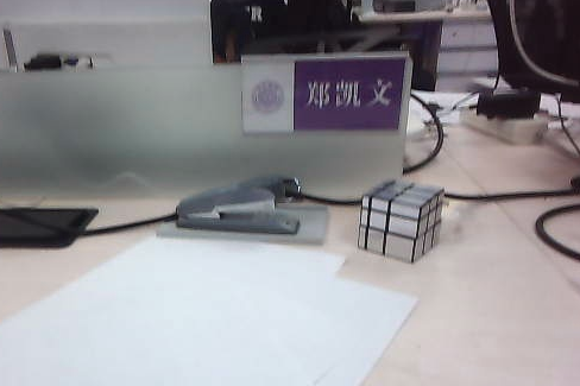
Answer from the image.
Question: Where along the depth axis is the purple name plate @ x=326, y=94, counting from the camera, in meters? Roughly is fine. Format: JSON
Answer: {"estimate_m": 0.60}

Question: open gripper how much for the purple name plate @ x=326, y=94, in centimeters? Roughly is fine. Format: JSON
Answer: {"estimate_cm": 8}

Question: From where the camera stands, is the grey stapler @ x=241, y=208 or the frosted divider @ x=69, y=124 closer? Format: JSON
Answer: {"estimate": "grey stapler"}

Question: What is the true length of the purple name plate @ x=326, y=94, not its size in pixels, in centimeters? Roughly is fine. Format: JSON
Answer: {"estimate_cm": 18}

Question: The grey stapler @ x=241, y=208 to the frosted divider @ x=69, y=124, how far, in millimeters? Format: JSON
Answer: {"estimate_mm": 258}

